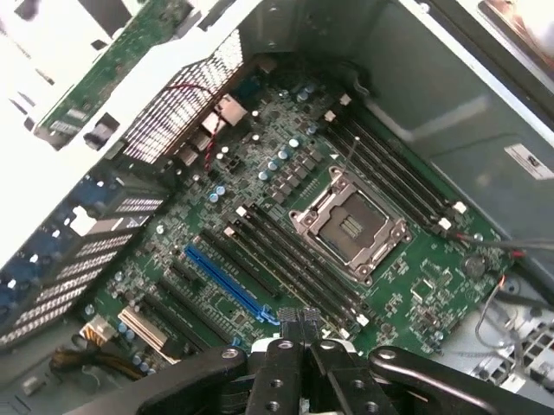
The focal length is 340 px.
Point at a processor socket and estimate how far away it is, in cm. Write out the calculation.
Position in the image: (349, 224)
Edges: (318, 195), (385, 257)
Apparent size = √((385 - 318)² + (257 - 195)²) = 91 px
True size ≈ 8.5 cm
Distance from the camera = focal length × true size / apparent size = 340 × 8.5 / 91 = 31.8 cm
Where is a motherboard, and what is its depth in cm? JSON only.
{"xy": [314, 212], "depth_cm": 31.7}
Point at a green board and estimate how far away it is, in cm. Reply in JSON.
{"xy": [420, 278], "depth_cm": 32.4}
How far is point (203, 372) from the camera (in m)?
0.089
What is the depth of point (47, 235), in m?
0.199
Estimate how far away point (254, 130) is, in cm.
31.7
